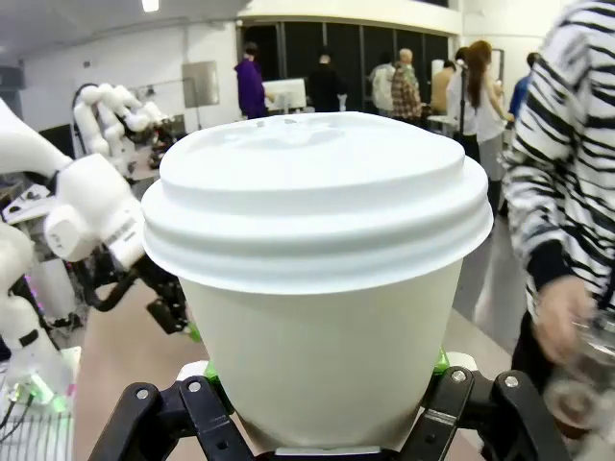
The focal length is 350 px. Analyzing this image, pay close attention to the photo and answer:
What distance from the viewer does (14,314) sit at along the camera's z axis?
0.550 metres

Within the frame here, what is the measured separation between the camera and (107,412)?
1.593 feet

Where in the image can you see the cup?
[317,307]

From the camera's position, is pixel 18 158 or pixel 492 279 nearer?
pixel 18 158

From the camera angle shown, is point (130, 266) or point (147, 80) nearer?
point (130, 266)

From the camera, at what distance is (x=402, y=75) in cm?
409.1

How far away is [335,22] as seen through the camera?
5.806m

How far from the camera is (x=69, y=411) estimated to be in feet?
1.989

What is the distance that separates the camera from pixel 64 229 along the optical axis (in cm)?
43.4

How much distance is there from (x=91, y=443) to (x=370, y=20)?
7.252 m

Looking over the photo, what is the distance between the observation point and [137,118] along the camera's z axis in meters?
1.938

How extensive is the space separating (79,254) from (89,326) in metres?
0.330

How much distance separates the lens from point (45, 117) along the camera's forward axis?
4531 millimetres

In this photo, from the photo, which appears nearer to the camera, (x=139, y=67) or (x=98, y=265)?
(x=98, y=265)

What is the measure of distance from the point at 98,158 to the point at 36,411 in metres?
0.656

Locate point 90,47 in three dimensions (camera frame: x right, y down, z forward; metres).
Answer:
(-3.672, -3.222, 4.461)

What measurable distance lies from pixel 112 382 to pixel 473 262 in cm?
259.1

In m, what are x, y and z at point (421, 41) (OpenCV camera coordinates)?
(2.443, -4.217, 6.423)
